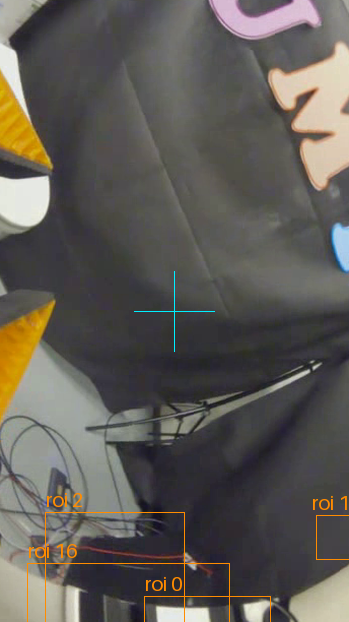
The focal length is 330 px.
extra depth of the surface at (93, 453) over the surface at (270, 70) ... 38.1 cm
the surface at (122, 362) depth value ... 105.0 cm
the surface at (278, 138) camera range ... 71.0 cm
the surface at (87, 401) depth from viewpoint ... 109.7 cm
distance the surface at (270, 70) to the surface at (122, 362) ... 100.0 cm
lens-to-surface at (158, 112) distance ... 69.8 cm
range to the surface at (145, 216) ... 80.2 cm
